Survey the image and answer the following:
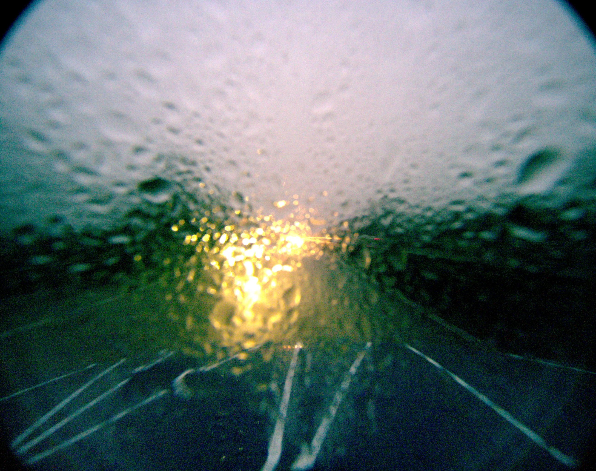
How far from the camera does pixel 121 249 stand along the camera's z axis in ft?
49.4

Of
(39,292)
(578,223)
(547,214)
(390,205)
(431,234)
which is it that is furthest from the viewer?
(390,205)

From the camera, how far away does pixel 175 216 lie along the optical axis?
20.5m

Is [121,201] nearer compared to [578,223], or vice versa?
[578,223]

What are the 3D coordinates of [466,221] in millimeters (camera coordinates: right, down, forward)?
(20996, -2075, 26317)

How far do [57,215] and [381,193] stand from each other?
52.2 metres

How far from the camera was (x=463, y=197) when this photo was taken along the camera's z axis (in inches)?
1045

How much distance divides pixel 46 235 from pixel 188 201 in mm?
12759

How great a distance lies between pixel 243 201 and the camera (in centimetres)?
4277

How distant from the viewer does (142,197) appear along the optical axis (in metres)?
23.4

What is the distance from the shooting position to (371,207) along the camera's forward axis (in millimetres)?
49968

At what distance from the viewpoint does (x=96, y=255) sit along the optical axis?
14.0m

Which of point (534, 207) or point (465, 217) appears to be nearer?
point (534, 207)

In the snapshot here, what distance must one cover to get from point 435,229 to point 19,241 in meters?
39.9

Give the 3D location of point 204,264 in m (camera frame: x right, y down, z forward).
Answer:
(-5.98, 1.71, 13.28)

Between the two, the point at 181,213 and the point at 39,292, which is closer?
the point at 39,292

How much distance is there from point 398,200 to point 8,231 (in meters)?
51.8

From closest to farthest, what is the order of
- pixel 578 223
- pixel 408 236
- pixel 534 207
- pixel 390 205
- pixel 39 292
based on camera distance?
pixel 39 292 < pixel 578 223 < pixel 534 207 < pixel 408 236 < pixel 390 205

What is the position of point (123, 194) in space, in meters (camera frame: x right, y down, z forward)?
(-18.17, -4.44, 21.64)

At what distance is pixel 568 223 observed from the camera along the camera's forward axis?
16143 millimetres

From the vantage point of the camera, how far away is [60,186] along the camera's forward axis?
984 centimetres

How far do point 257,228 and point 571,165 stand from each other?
201 ft

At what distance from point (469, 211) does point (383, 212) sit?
79.2 ft
